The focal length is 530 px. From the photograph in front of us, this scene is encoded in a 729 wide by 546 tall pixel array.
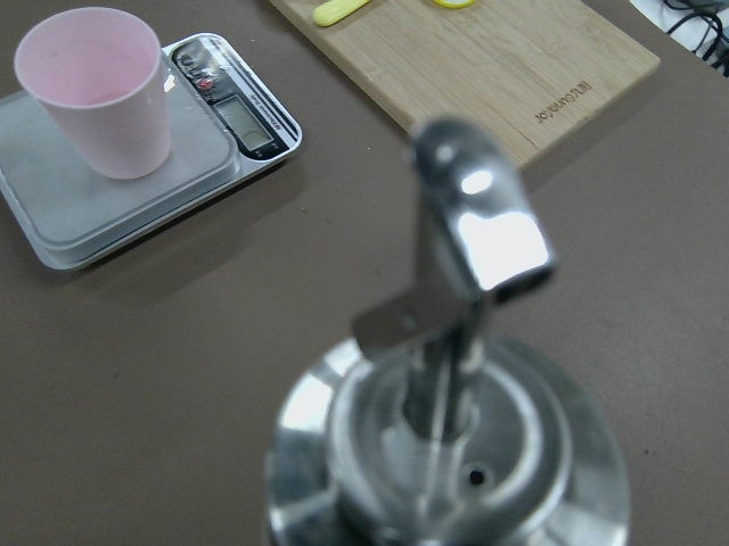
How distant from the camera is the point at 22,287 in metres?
0.358

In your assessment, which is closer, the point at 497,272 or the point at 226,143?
the point at 497,272

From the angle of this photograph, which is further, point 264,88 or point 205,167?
point 264,88

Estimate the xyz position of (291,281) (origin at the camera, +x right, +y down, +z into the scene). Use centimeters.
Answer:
(-5.4, 0.7, 37.6)

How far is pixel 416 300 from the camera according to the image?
4.41 inches

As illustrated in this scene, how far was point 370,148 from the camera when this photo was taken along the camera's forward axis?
1.424 ft

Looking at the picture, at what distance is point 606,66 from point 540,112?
9.1 centimetres

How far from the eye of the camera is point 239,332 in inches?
14.06

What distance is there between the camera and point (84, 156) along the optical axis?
1.081 ft

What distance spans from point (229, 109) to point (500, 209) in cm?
36.3

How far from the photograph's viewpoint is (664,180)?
443 mm

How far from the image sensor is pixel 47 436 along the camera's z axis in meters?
0.319

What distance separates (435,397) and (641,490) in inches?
11.09

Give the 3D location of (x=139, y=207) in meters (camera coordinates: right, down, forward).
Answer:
(-0.150, -0.042, 0.350)

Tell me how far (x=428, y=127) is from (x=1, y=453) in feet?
1.108

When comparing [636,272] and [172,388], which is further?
[636,272]

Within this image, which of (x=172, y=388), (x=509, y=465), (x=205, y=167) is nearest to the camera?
(x=509, y=465)

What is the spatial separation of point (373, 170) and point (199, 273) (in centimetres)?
15.7

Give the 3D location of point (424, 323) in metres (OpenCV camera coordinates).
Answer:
(0.012, 0.011, 0.111)

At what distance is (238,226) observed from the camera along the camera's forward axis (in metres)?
0.392

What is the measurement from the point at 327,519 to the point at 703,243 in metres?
0.405

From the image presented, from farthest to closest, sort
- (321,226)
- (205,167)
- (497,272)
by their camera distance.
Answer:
(321,226)
(205,167)
(497,272)

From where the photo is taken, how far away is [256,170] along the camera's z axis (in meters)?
0.390
